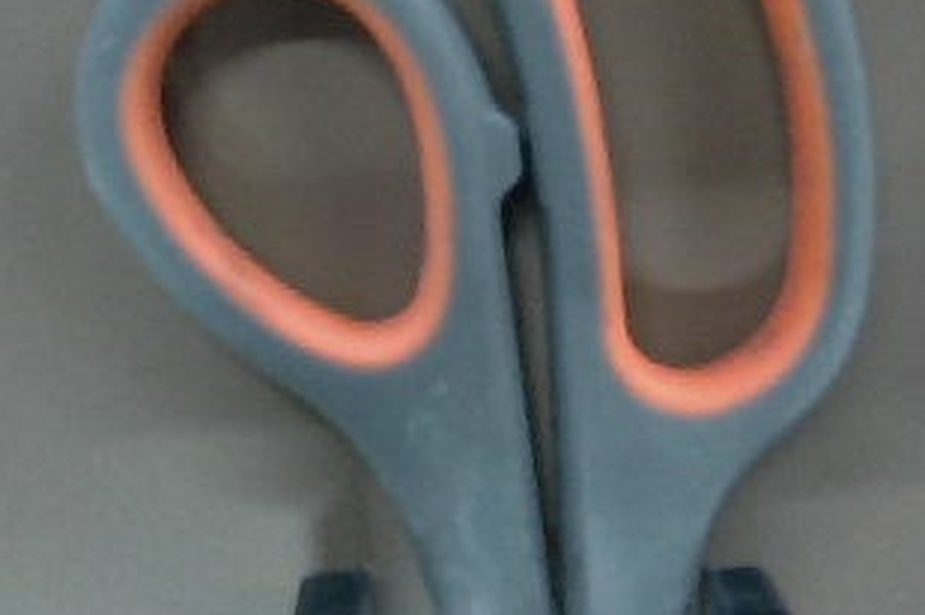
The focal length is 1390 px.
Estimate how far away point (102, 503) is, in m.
0.155
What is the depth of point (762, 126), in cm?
14.9
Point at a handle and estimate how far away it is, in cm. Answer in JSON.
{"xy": [657, 437], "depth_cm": 14.3}
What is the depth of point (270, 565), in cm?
15.7
